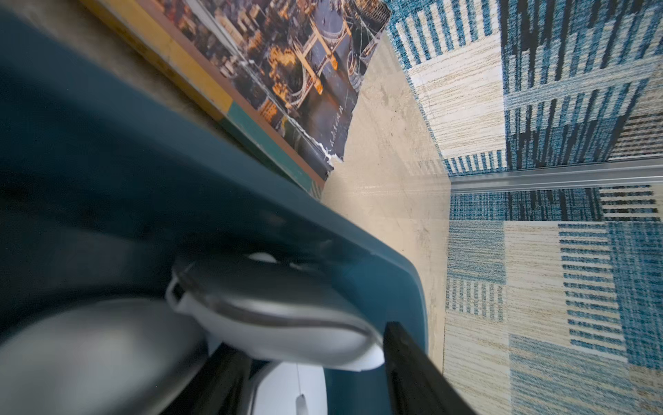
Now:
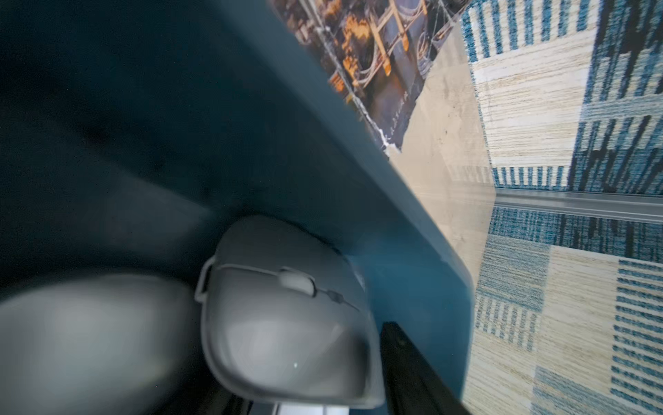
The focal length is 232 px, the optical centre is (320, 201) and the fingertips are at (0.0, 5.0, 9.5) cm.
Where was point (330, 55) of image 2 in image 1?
[259, 84]
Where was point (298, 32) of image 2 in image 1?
[223, 68]
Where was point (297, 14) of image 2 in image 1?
[219, 52]
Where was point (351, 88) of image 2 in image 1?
[285, 110]
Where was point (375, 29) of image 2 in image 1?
[301, 55]
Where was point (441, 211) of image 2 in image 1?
[400, 207]
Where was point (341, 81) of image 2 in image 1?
[273, 105]
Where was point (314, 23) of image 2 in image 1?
[237, 58]
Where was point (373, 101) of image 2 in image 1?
[309, 119]
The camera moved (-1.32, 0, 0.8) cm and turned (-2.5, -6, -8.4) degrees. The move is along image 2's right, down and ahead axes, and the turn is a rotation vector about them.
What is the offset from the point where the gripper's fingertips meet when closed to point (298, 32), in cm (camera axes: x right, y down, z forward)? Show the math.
In image 1: (223, 68)
Lens distortion: small
Corrected for the turn = (223, 68) rotated by (2.5, 6, 8.4) degrees = (269, 48)
Shift in x = 269 − 298 = -29 px
Pixels from centre = 269 − 320 = -51 px
Depth = (focal length × move right − pixels from centre × move ahead) / shift = (232 × (-1.32) − (-51) × 0.8) / (-29) = (-306.24 − (-40.8)) / (-29) = -265.44 / (-29) = 9.2 cm
Right of the camera ≈ -0.9 cm
Down from the camera ≈ -6.2 cm
Offset = (right, down, depth) − fingertips = (-0.9, -6.2, 9.2) − (0.0, 5.0, 9.5) = (-0.9, -11.2, -0.3) cm
If I closed now, would that point be between the fingertips? no
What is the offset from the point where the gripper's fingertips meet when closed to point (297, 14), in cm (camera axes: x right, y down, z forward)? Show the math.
In image 1: (219, 52)
Lens distortion: small
Corrected for the turn = (219, 52) rotated by (2.5, 6, 8.4) degrees = (267, 31)
Shift in x = 267 − 297 = -30 px
Pixels from centre = 267 − 320 = -53 px
Depth = (focal length × move right − pixels from centre × move ahead) / shift = (232 × (-1.32) − (-53) × 0.8) / (-30) = (-306.24 − (-42.4)) / (-30) = -263.84 / (-30) = 8.8 cm
Right of the camera ≈ -0.9 cm
Down from the camera ≈ -6.6 cm
Offset = (right, down, depth) − fingertips = (-0.9, -6.6, 8.8) − (0.0, 5.0, 9.5) = (-0.9, -11.6, -0.7) cm
If I closed now, would that point be between the fingertips? no
